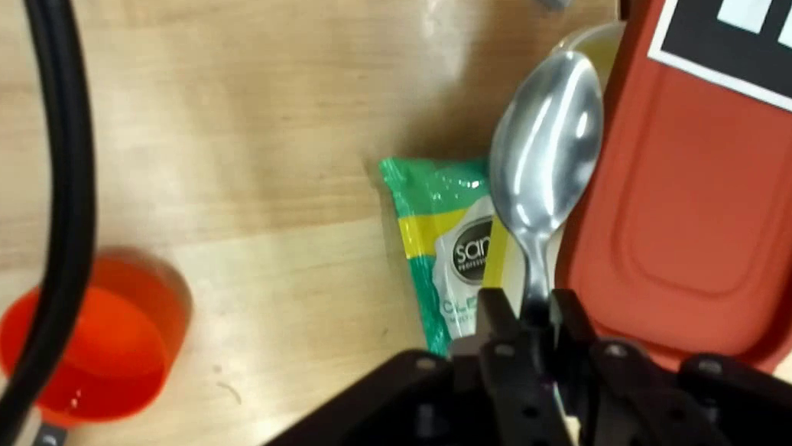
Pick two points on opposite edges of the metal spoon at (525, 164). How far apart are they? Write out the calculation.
True size: about 3.0 cm
Endpoints: (490, 152), (586, 186)
Apparent size = sqrt((586 - 490)^2 + (186 - 152)^2) = 102 px
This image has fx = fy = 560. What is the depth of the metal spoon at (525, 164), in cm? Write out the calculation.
Distance = focal length * true size / apparent size = 560 * 3.0 / 102 = 16.5 cm
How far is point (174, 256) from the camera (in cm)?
29.5
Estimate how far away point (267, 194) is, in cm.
30.0
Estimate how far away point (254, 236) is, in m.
0.30
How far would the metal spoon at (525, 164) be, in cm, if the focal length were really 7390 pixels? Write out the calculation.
Distance = focal length * true size / apparent size = 7390 * 3.0 / 102 = 217.4 cm
